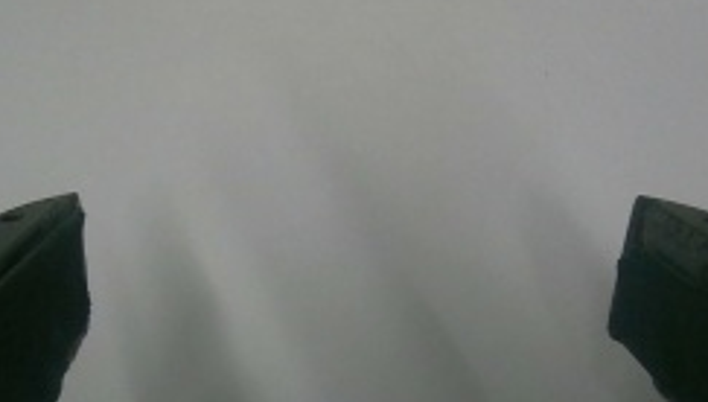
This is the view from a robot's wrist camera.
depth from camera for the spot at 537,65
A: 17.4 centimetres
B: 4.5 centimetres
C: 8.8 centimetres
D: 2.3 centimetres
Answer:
A
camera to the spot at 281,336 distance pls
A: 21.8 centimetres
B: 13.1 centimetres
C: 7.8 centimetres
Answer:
B
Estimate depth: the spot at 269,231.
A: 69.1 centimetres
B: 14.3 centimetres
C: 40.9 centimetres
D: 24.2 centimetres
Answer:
B
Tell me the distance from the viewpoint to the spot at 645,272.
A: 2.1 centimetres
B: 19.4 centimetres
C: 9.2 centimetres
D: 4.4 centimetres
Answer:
C
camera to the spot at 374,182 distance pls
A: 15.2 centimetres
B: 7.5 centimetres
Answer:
A
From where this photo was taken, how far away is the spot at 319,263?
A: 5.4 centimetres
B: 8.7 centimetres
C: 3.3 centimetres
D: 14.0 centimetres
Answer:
D
